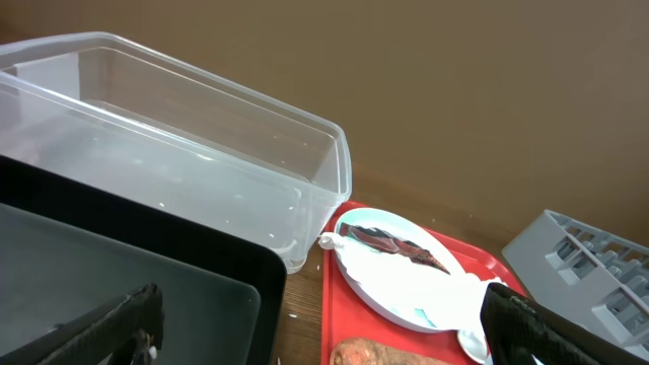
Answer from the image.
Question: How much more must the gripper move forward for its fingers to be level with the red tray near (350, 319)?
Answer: around 15.3 centimetres

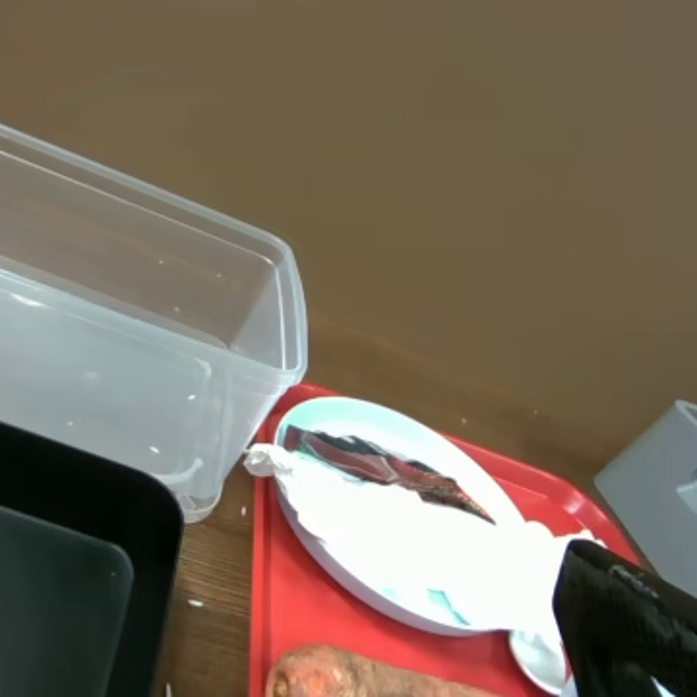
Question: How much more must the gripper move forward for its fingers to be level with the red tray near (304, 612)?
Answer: around 15.2 centimetres

